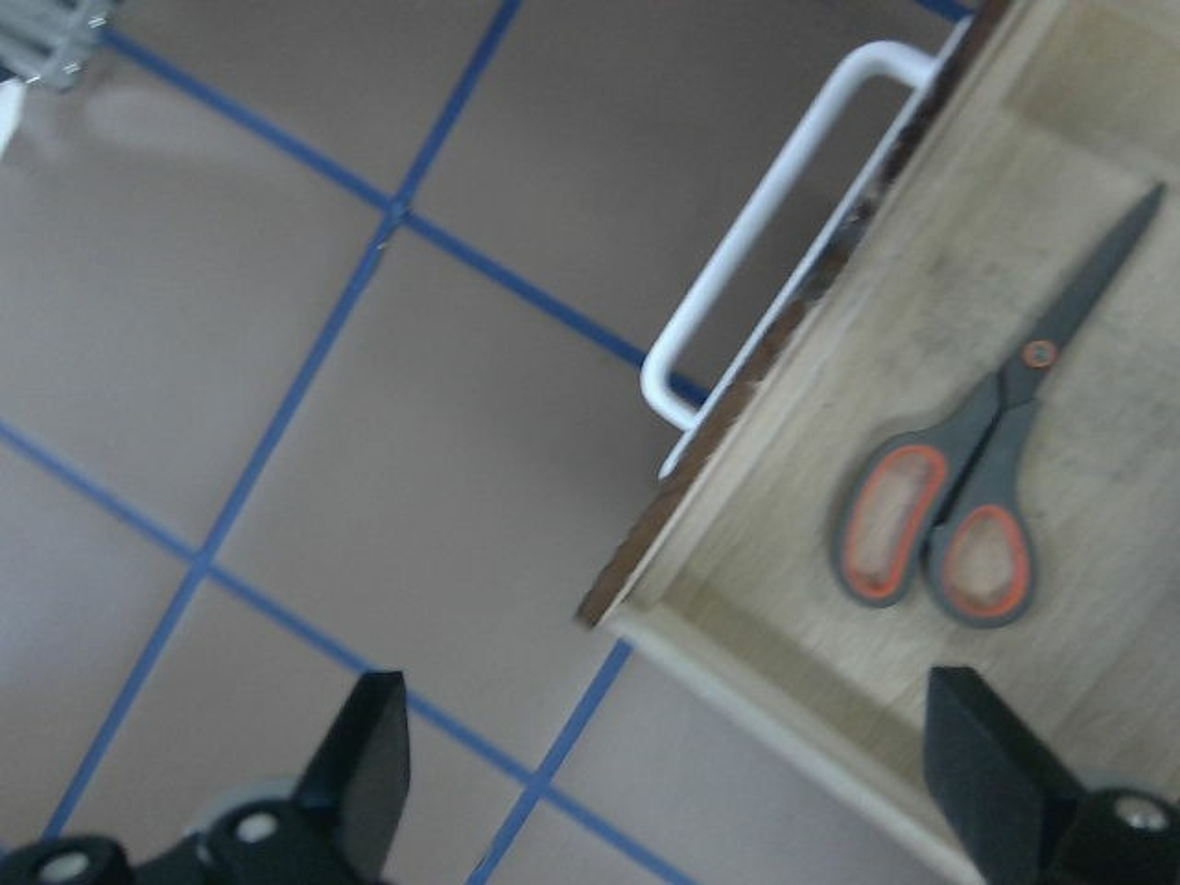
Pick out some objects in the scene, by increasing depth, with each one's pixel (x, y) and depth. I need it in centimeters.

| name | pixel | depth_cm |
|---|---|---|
| wooden drawer | [1068, 111] | 33.5 |
| gray and orange scissors | [943, 495] | 34.5 |

